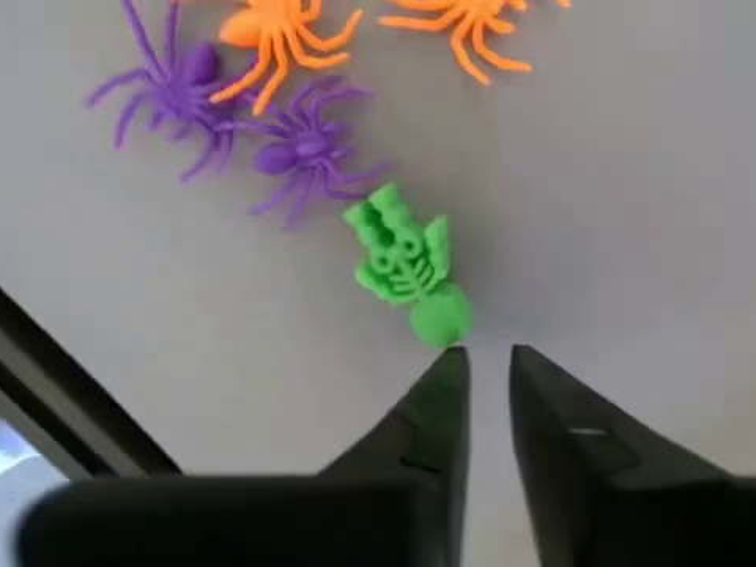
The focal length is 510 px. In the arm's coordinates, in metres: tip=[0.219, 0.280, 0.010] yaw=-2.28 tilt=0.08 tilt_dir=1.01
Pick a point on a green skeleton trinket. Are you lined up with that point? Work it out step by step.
Green skeleton trinket: at (402, 266)
Spot straight below the gripper: (495, 333)
Offset right in the image ~ -0.021 m
Offset up in the image ~ 0.019 m
Image right, in the arm's axes = (cos(yaw), sin(yaw)) = (cos(-2.28), sin(-2.28)) = (-0.651, -0.759)
Image up, in the arm's axes = (-sin(yaw), cos(yaw)) = (0.759, -0.651)
Move = offset right * image right + offset up * image up = -0.021 * (-0.651, -0.759) + 0.019 * (0.759, -0.651) = (0.028, 0.004) m
Goal = tip + move = (0.219, 0.280) + (0.028, 0.004) = (0.247, 0.284) m
Distance to move = sqrt(0.028**2 + 0.004**2) = 0.028 m
Lined up (within 0.02 m)? 0.028 >= 0.02, so no
